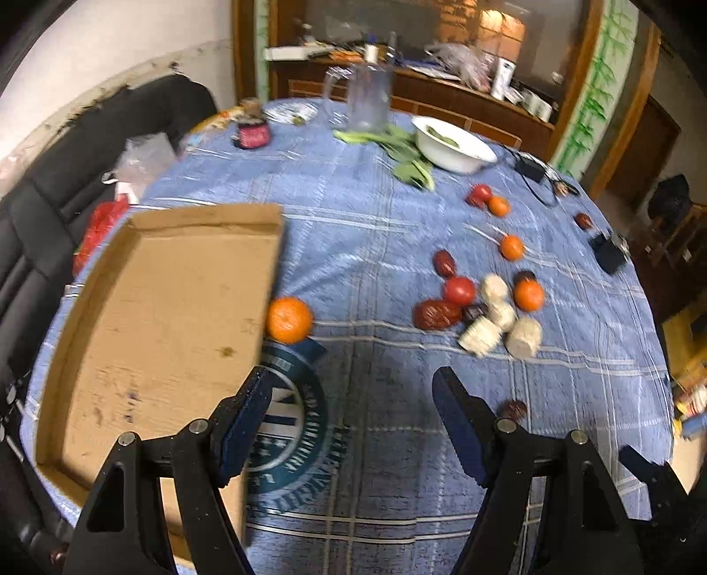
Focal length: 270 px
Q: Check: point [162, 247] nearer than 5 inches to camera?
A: no
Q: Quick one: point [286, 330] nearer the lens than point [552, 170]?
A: yes
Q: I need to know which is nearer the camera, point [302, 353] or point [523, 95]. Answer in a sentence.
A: Of the two, point [302, 353] and point [523, 95], the one nearest the camera is point [302, 353].
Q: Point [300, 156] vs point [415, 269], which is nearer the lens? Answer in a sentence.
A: Measured from the camera, the closer of point [300, 156] and point [415, 269] is point [415, 269].
